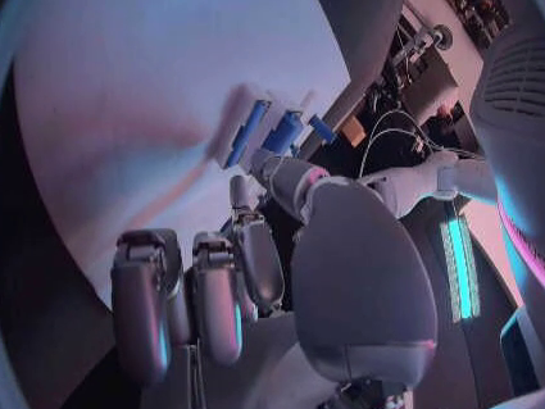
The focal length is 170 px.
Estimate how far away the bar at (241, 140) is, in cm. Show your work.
Real span ≈ 4.9 cm
Edges: (227, 167), (263, 100)
Span in the image = √((263 − 227)² + (167 − 100)²) = 76 px
Distance = focal length × real span / span in the image = 170 × 4.9 / 76 = 11.0 cm
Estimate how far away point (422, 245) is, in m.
2.233
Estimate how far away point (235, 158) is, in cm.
12.7
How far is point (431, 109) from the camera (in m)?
1.038
